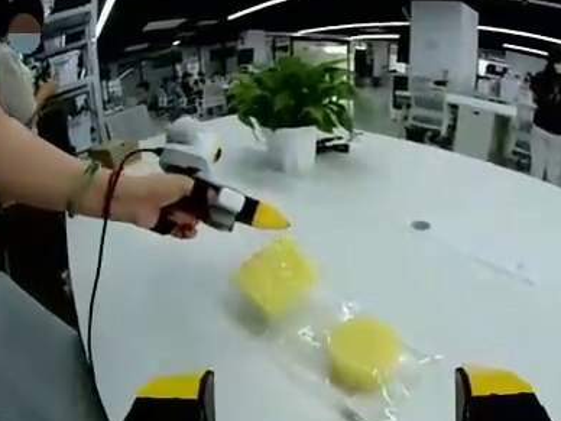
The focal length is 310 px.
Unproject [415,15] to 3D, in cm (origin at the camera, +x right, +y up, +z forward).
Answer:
(226.8, 371.2, 440.8)

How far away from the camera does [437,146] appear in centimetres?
299.7

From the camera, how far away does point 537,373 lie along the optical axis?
22.2 centimetres

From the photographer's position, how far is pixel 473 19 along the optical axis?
4019mm

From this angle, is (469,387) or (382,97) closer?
(469,387)

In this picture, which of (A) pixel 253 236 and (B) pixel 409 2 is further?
(B) pixel 409 2

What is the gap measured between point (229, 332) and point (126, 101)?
6.269 meters

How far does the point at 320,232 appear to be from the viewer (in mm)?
568

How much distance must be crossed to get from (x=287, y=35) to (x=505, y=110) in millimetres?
4590

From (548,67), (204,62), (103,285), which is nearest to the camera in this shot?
(103,285)

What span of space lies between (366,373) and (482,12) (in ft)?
21.889

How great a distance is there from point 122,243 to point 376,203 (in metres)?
0.573

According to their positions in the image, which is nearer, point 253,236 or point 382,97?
point 253,236

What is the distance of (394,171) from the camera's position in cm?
82.9

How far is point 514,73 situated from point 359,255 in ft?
20.536

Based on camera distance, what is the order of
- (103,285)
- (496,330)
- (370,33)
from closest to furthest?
(496,330), (103,285), (370,33)

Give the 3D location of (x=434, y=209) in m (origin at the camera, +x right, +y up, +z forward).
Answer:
(0.333, 0.008, 0.605)

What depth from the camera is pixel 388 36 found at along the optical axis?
4.923 metres

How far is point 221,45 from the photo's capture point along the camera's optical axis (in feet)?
18.470

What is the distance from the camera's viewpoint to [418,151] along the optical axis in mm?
1010

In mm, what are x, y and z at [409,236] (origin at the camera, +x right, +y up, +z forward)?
(235, -45, 520)

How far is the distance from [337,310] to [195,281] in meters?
0.231

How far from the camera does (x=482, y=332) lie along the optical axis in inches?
11.93
